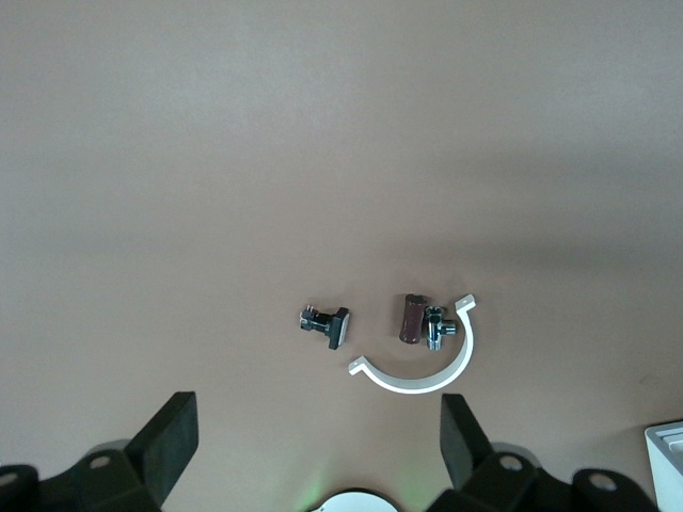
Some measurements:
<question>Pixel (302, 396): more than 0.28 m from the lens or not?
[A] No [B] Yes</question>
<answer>[B]</answer>
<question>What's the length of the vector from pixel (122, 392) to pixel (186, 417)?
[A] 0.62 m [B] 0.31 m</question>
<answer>[A]</answer>
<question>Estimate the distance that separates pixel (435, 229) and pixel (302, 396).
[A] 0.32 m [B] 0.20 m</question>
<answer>[A]</answer>
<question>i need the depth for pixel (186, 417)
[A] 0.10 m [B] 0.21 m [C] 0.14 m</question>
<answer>[C]</answer>
